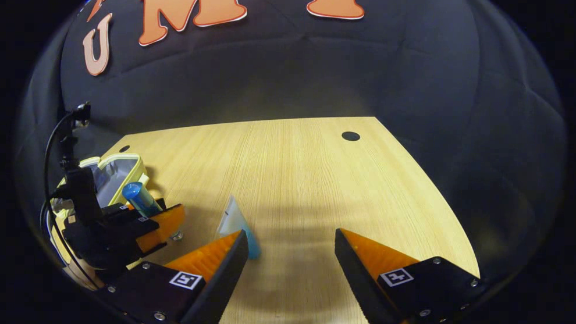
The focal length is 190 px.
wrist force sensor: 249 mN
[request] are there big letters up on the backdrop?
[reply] yes, there are
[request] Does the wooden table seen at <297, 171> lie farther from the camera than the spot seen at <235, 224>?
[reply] Yes.
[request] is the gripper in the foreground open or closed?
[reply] it's open
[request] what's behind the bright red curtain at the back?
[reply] the curtain at the back is dark, nearly black, not bright red, and you can't see what's behind it.
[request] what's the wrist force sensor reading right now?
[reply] the wrist force sensor reads 249 mN.
